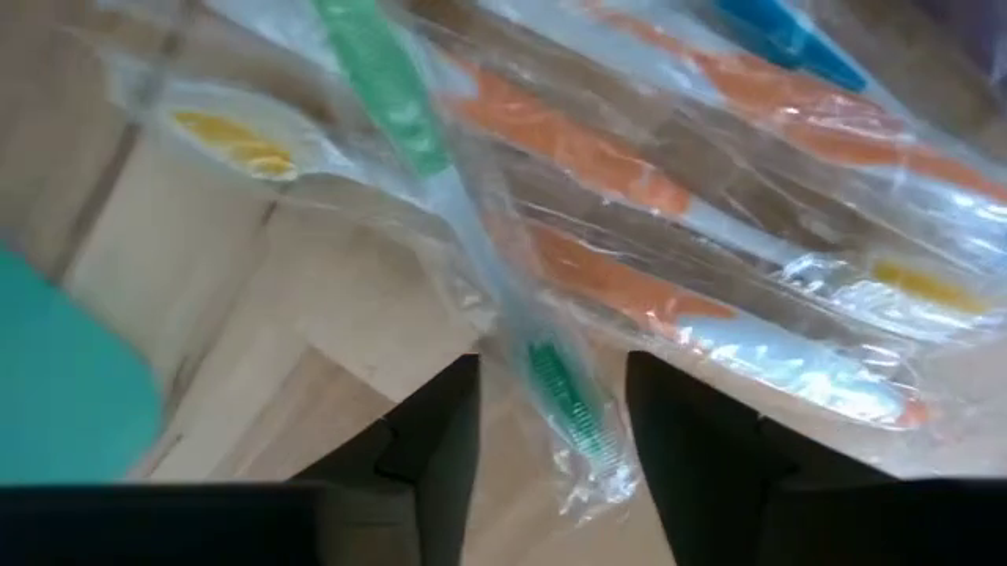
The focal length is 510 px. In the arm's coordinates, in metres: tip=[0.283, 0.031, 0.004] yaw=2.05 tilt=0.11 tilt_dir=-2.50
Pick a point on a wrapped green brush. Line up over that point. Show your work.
Wrapped green brush: pixel (543, 385)
Spot straight below the gripper: (557, 346)
Offset right in the image ≈ -0.003 m
Offset up in the image ≈ -0.012 m
Image right, in the arm's axes = (cos(yaw), sin(yaw)) = (cos(2.05), sin(2.05)) = (-0.461, 0.887)
Image up, in the arm's axes = (-sin(yaw), cos(yaw)) = (-0.887, -0.461)
Move = offset right × image right + offset up × image up = -0.003 × (-0.461, 0.887) + (-0.012) × (-0.887, -0.461) = (0.012, 0.003) m
Target = tip + move = (0.283, 0.031) + (0.012, 0.003) = (0.295, 0.034) m
Length of the move = √(0.012² + 0.003²) = 0.012 m
Lined up before the move (within 0.02 m)? 0.012 < 0.02, so yes
